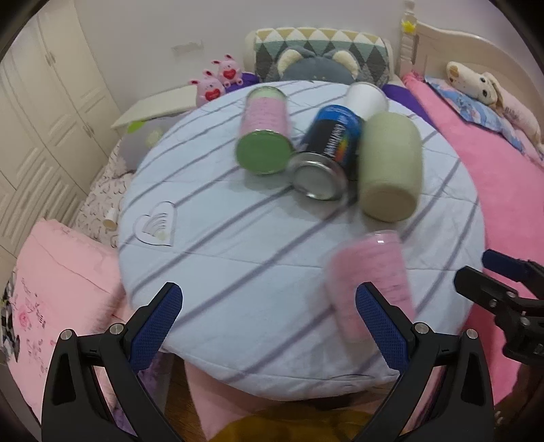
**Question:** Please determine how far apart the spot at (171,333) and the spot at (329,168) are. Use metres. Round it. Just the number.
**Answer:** 0.21

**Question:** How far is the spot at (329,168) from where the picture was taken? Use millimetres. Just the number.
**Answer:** 180

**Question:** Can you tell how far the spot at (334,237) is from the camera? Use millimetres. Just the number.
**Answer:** 196

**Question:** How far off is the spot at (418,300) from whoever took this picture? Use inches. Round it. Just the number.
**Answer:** 6

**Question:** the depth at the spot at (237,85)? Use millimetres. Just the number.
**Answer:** 761

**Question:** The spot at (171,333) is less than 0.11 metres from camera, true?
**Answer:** No.

